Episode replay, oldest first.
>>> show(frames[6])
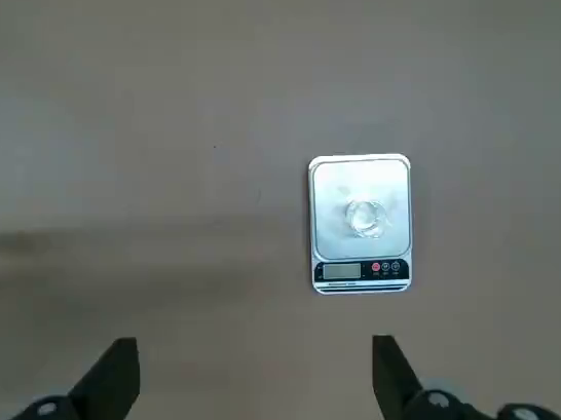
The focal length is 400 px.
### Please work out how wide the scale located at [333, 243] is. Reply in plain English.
I'd estimate 14.6cm.

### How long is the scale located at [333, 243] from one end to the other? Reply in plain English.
Maybe 20.4cm.

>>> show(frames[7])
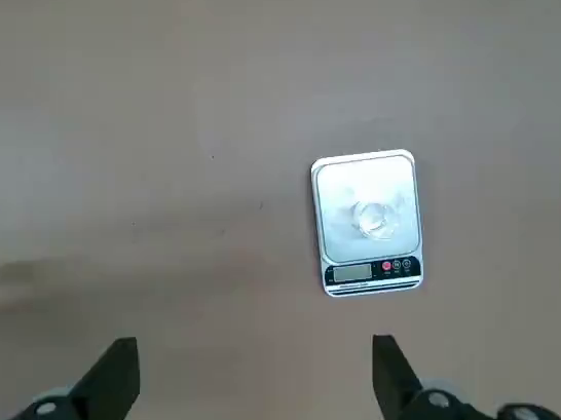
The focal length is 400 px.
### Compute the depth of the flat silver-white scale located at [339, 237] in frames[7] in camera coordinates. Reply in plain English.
Maybe 56.5cm.

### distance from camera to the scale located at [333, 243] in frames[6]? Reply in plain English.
Around 57.8cm.

